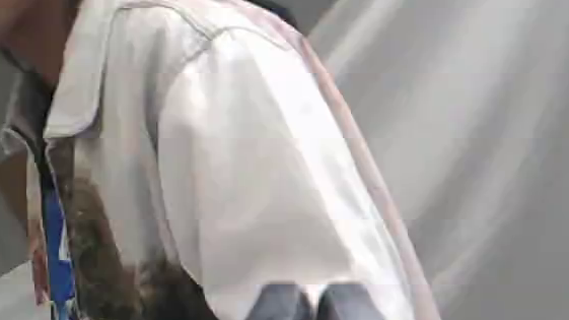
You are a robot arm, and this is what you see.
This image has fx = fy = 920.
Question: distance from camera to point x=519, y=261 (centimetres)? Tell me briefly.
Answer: 122.6cm from the camera.

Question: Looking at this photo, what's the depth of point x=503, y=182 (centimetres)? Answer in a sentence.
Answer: I'd estimate 121.3cm.

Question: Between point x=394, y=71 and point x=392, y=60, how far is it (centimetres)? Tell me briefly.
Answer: Estimated: 1.5cm.

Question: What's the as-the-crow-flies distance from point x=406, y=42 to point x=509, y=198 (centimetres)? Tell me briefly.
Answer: ~25.3cm

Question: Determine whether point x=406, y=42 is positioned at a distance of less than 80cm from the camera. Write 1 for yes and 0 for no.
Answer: 0

